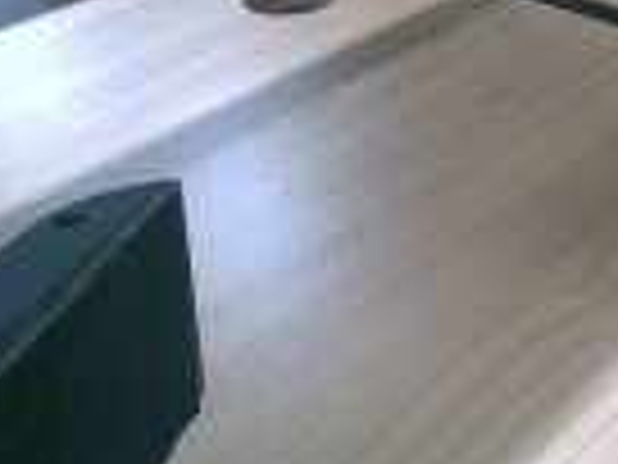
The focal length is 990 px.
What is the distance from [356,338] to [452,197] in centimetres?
8.5

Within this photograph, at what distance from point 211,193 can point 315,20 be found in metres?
0.166

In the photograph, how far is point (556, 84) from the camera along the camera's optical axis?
45.6cm

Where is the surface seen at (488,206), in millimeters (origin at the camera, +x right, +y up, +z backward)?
(70, 10, -383)

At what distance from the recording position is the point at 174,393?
0.320 ft

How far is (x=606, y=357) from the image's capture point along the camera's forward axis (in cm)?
30.8

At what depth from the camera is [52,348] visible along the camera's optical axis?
7.8cm

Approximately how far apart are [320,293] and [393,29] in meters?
0.215

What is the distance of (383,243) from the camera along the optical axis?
14.78 inches

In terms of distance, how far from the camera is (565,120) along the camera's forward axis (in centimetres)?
42.7

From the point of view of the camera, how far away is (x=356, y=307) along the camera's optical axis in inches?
13.68

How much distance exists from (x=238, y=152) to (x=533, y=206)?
135 mm

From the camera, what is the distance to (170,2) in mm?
587

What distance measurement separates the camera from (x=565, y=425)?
288 mm

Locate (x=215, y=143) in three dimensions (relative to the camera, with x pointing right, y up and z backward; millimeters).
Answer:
(-39, 40, -453)

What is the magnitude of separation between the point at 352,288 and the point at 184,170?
0.115 m

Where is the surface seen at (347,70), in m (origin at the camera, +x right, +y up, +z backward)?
(0.020, 0.080, -0.491)
